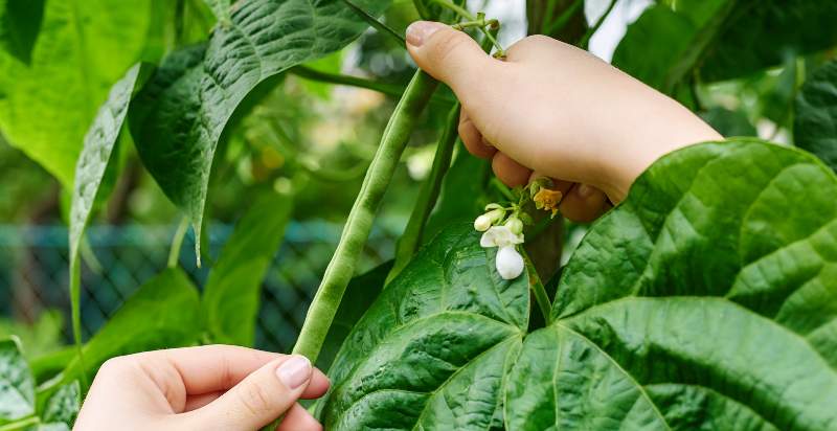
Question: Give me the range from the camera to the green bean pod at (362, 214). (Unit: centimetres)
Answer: Around 58.0 centimetres.

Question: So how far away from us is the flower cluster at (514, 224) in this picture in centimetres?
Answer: That's 55.0 centimetres.

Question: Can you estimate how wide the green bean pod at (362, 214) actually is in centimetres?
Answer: Something like 1.0 centimetres.

